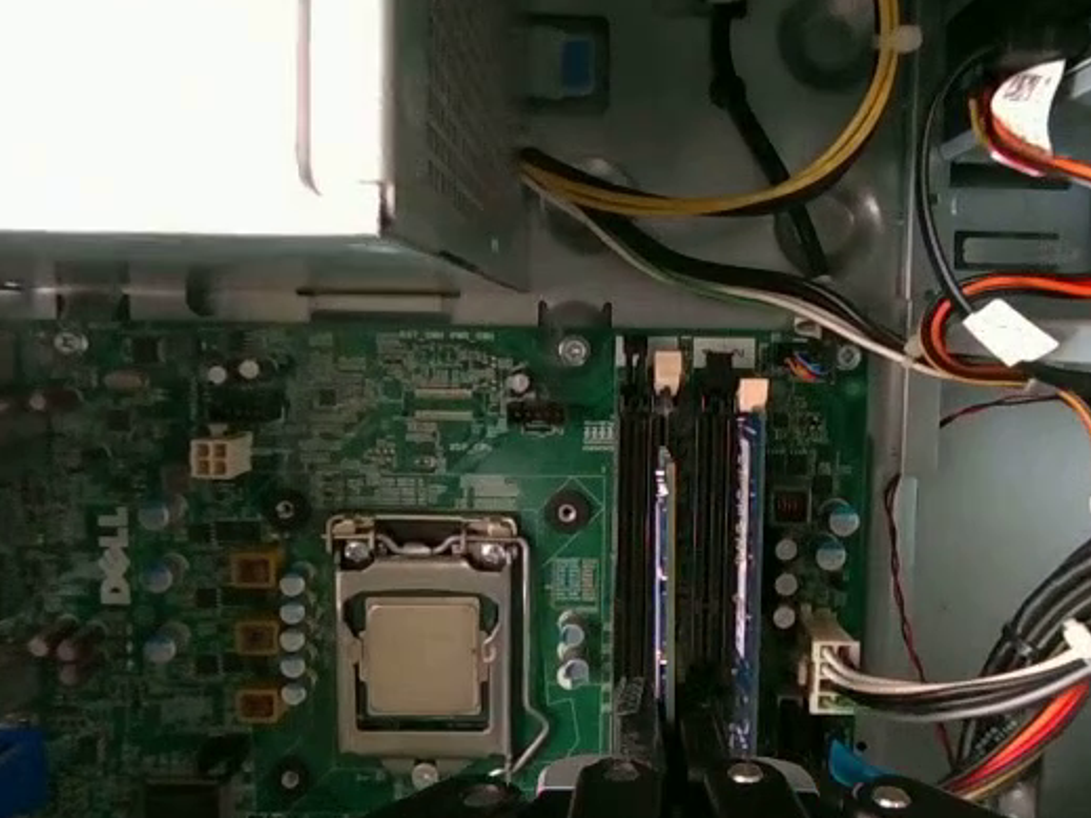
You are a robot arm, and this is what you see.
Is the processor more than 2 centimetres in width?
Options: Yes | No
Answer:
Yes
Which lies at a shorter distance from the camera: the processor or the power supply?
Options: the power supply | the processor
Answer:
the power supply
Tell me how far it is between the power supply @ [179, 64] and the processor @ [425, 659].
Options: 18 centimetres | 10 centimetres
Answer:
18 centimetres
